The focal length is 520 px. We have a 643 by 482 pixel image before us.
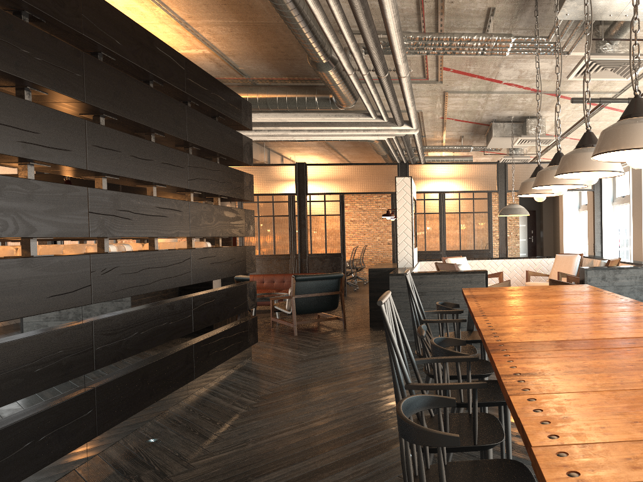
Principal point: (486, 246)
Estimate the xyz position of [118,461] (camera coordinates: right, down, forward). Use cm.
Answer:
(-212, 124, 301)

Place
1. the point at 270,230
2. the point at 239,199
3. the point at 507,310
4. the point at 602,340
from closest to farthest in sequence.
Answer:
the point at 602,340
the point at 507,310
the point at 239,199
the point at 270,230

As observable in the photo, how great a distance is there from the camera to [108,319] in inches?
125

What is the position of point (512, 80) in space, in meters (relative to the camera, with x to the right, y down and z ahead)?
(0.30, -1.98, 6.24)

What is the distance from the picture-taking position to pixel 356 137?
761cm

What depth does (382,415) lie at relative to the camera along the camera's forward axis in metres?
3.69

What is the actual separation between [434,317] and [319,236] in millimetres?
5905

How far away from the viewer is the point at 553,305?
340cm

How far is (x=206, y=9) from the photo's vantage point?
13.6ft

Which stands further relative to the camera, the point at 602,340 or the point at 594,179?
the point at 594,179

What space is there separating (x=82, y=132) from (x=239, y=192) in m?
2.33

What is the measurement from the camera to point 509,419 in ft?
8.29

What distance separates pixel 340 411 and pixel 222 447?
32.4 inches

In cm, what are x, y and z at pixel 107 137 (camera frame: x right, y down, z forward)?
(-232, -67, 318)

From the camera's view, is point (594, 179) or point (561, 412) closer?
point (561, 412)

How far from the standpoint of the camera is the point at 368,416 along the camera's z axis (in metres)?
3.68

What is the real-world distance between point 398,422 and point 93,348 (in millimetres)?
2482

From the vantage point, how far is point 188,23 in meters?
4.41

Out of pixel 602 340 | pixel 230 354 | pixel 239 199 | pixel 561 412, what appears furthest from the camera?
pixel 239 199

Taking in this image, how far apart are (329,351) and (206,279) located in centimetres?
171

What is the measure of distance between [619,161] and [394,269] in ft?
18.2

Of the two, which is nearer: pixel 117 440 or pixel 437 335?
pixel 117 440

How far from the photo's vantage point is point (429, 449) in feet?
6.44
